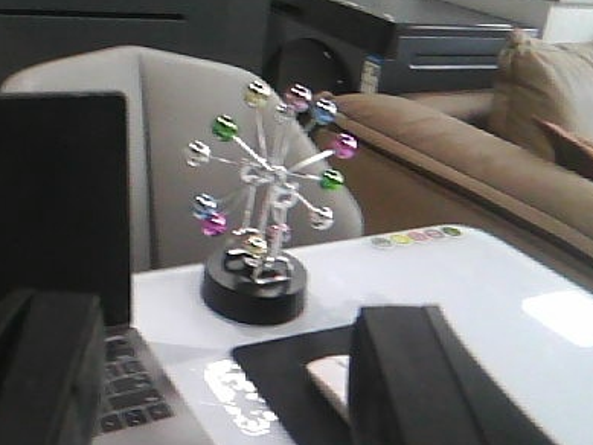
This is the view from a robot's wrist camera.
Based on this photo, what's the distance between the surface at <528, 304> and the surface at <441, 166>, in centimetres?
72.0
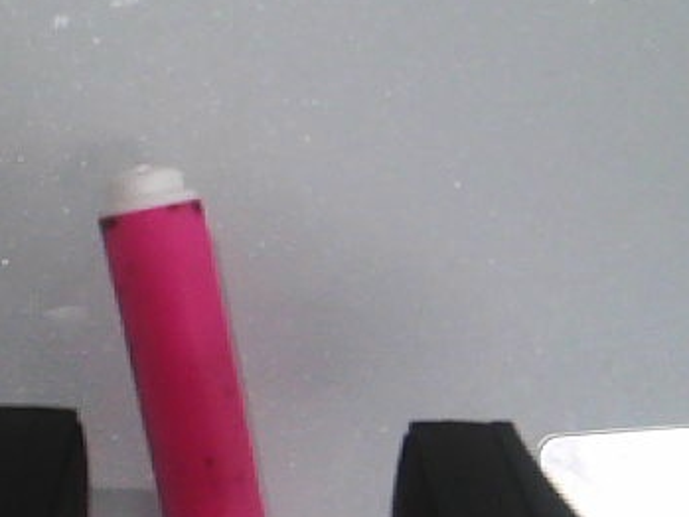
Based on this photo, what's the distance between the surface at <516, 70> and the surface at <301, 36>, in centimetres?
3.3
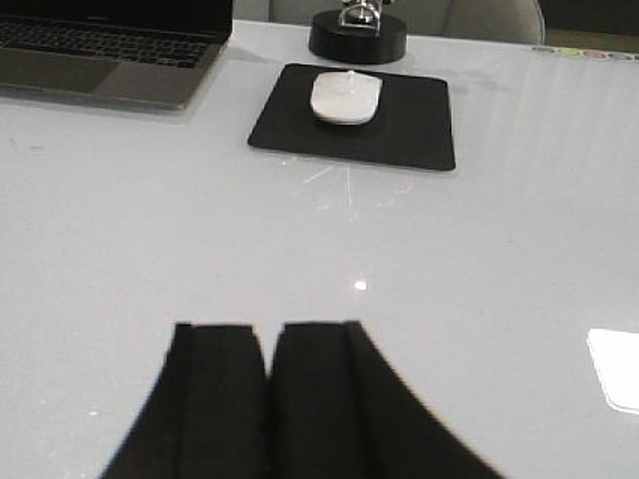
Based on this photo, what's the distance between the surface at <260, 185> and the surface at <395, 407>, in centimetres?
43.9
